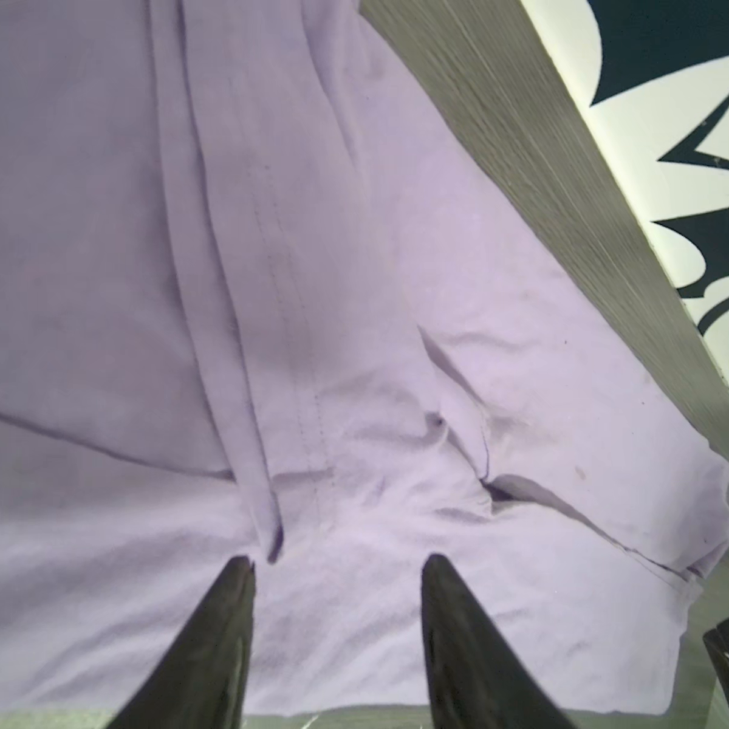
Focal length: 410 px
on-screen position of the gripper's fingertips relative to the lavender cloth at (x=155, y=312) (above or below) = below
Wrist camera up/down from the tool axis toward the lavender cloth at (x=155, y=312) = up
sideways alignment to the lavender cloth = 5.3 cm left
